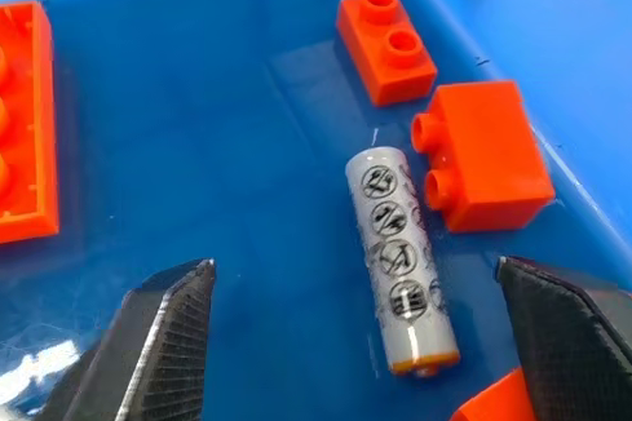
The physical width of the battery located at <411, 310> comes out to 1.4 cm.
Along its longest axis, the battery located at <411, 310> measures 5.1 cm.
